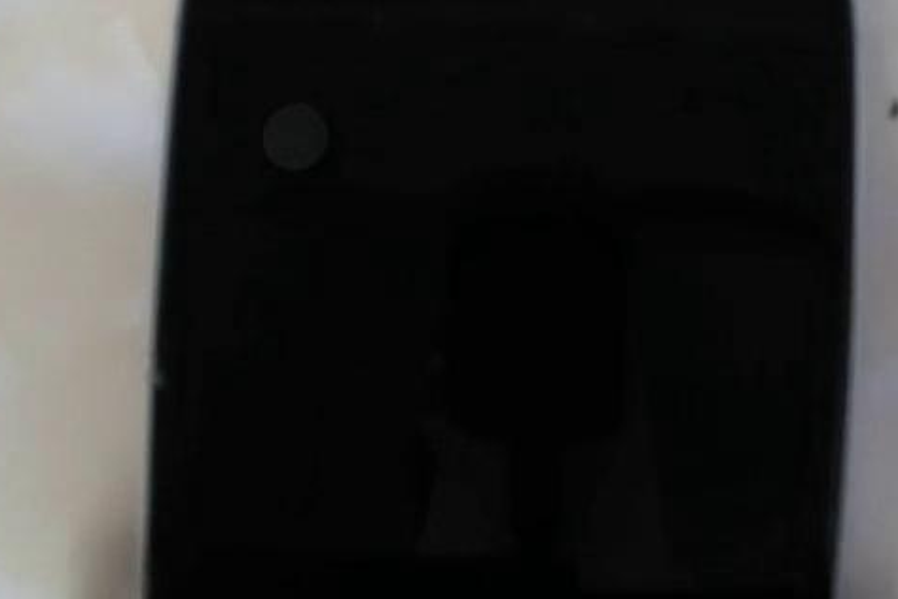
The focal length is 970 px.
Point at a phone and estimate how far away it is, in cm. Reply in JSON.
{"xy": [504, 296], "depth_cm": 8.9}
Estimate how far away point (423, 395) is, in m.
0.089
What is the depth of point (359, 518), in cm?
8.8
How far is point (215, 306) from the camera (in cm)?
9.0
